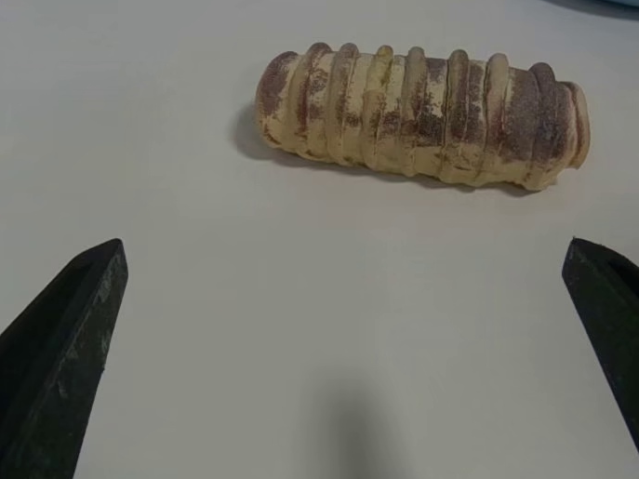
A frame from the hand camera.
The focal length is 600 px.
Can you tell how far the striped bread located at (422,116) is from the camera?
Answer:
25.1 centimeters
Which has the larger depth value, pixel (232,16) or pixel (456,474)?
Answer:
Pixel (232,16)
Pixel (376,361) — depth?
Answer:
20.4 centimeters
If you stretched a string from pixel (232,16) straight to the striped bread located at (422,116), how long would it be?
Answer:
20.7 centimeters
